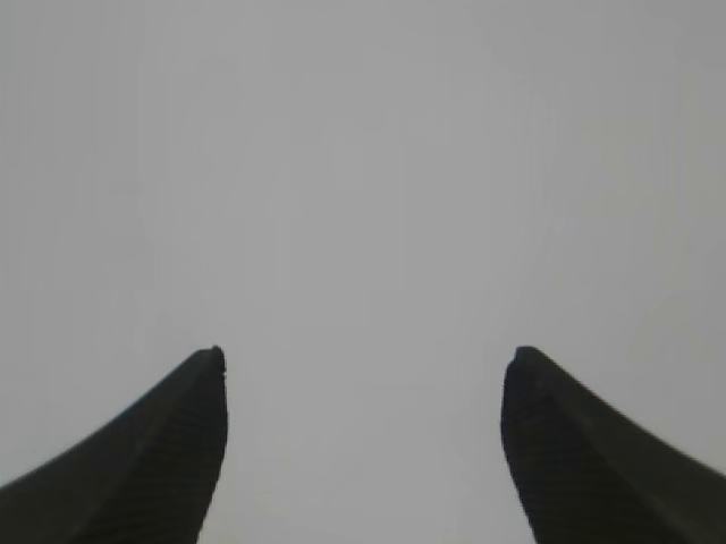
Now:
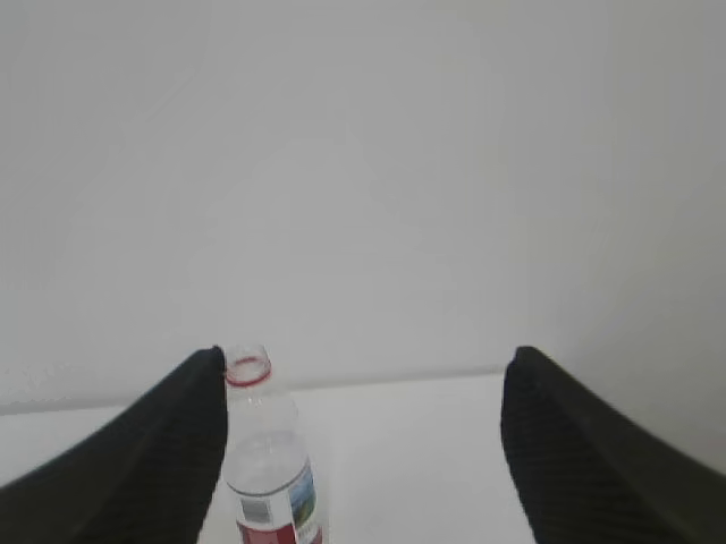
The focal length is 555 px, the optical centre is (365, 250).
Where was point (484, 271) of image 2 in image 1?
out of view
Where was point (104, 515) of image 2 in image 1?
on the gripper
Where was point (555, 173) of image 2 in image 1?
out of view
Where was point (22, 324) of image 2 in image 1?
hidden
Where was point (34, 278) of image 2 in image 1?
hidden
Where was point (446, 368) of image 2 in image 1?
out of view
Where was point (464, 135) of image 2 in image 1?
out of view
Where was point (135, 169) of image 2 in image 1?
[309, 311]
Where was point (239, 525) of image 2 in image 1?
out of view
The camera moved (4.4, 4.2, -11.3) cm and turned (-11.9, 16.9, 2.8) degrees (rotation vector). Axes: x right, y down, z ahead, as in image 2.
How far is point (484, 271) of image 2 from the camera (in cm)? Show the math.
In image 1: out of view, so can't triangulate
Depth by eye ≈ 63.3 cm
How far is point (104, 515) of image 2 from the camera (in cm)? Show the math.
In image 1: it moves with the camera, so can't triangulate
Depth by eye ≈ 6.8 cm
